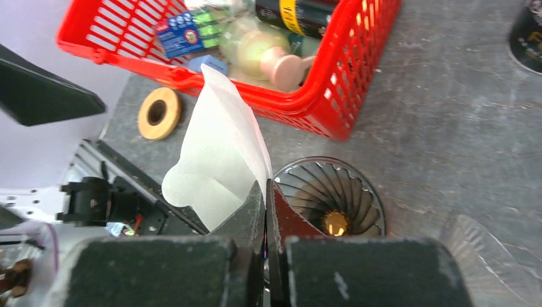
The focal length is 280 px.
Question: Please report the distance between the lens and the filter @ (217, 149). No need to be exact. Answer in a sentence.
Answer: The filter @ (217, 149) sits 14 cm from the camera.

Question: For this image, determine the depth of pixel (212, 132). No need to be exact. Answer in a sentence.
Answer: The estimated depth of pixel (212, 132) from the camera is 13 cm.

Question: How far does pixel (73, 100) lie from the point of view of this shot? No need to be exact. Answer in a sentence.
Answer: Along the camera's viewing axis, pixel (73, 100) is 17 cm out.

